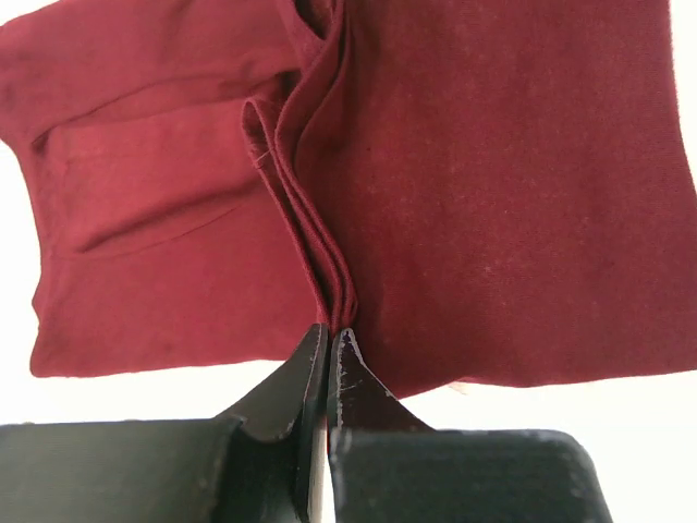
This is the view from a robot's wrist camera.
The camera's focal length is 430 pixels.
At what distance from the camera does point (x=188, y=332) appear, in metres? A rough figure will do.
About 0.25 metres from the camera.
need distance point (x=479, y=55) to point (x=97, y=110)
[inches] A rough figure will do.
9 inches
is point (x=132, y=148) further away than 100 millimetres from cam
yes
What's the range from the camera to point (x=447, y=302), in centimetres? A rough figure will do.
That's 18 centimetres.
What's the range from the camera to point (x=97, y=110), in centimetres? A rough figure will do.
27 centimetres or so.
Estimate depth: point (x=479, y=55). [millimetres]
172 millimetres or so.
